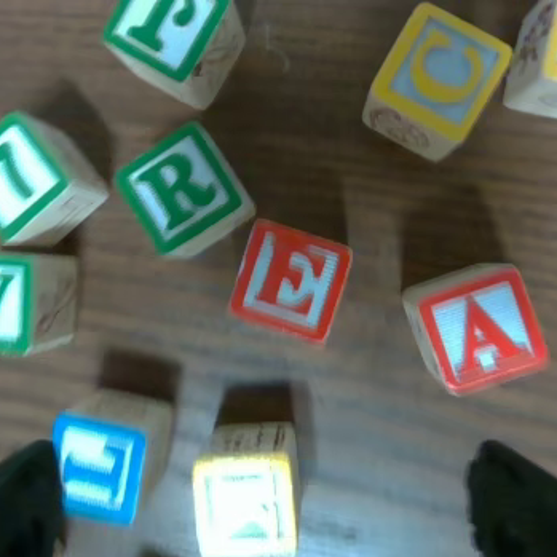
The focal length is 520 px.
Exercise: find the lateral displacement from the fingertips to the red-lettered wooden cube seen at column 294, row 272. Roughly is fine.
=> right by 1 centimetre
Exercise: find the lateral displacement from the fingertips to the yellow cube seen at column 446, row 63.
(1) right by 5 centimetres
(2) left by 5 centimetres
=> 1
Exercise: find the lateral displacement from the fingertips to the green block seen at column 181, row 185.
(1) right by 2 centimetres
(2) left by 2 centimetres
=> 2
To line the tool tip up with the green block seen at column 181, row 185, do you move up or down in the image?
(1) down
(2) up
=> 2
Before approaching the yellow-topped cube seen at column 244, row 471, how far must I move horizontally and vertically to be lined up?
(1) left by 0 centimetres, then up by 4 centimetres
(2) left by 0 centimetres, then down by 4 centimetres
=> 2
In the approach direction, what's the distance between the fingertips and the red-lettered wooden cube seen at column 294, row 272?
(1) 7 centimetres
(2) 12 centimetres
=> 1
